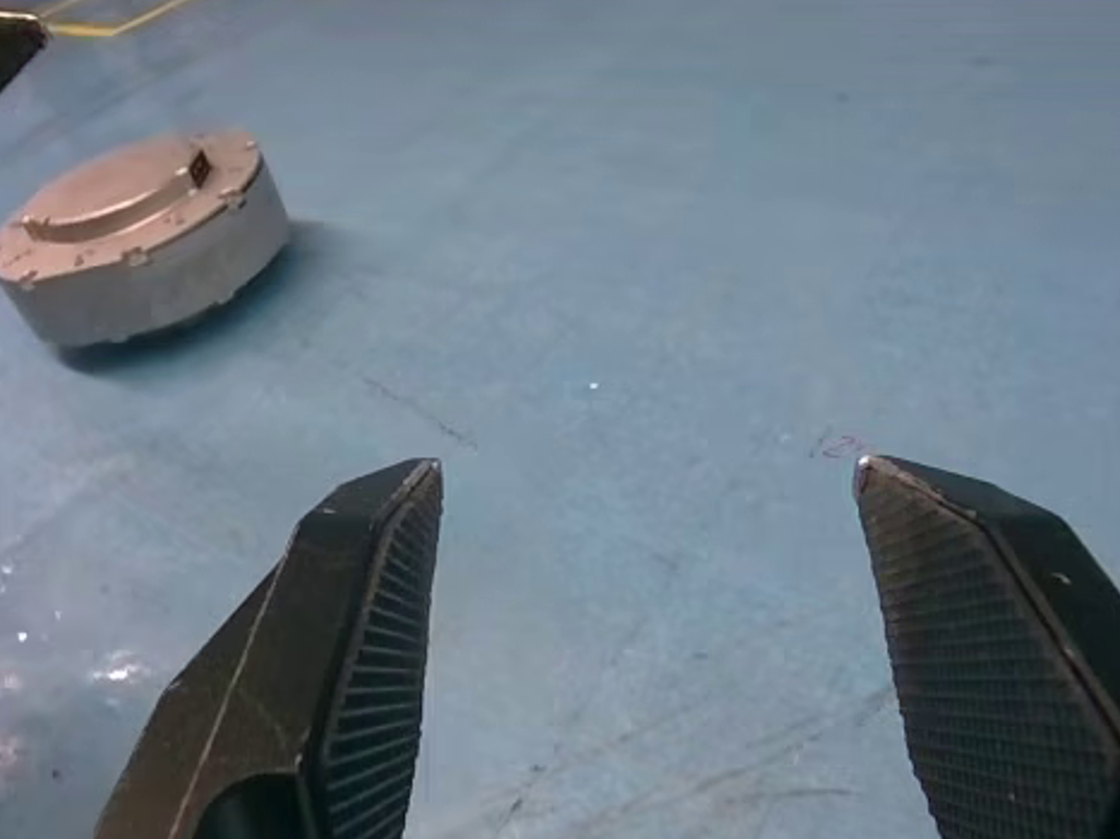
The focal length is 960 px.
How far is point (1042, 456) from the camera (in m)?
0.206
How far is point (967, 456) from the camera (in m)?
0.210
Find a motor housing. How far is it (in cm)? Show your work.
Position in the image: (140, 240)
Edge pixels: (7, 296), (274, 181)
Size in pixels = sqrt((274 - 7)^2 + (296 - 181)^2) = 291 px
Actual size: about 9.2 cm
Depth = focal length * actual size / size in pixels = 960 * 9.2 / 291 = 30.4 cm
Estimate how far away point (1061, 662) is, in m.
0.066
